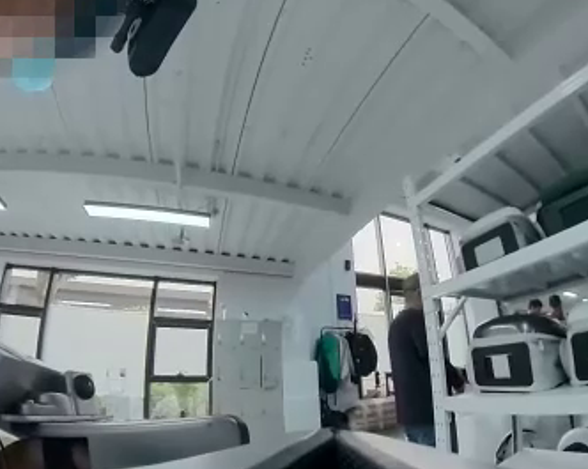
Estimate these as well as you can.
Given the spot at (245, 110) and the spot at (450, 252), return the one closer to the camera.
spot at (245, 110)
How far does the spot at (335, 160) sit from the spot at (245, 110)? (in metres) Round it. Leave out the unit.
0.8
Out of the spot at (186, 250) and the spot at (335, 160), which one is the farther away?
spot at (186, 250)
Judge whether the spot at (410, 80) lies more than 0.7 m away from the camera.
Yes.
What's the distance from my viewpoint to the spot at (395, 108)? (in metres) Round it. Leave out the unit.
1.8
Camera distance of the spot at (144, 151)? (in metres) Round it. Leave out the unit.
2.1
